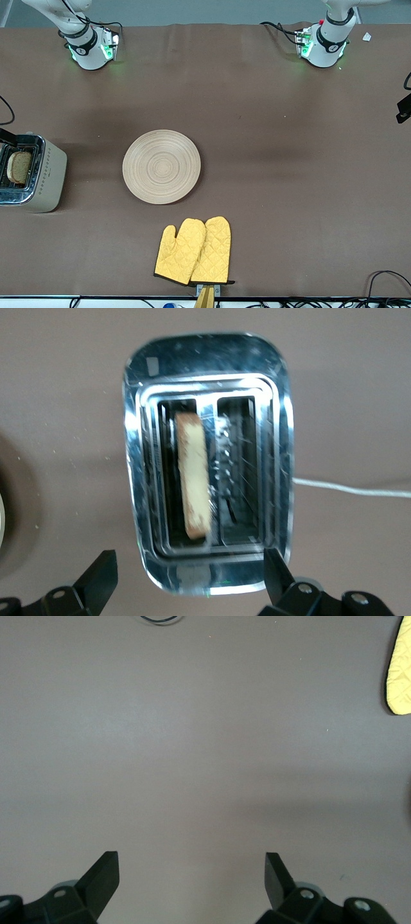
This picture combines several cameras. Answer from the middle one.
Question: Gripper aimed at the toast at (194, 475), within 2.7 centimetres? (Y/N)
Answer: N.

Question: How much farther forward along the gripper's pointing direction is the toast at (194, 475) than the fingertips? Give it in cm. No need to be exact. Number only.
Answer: 5

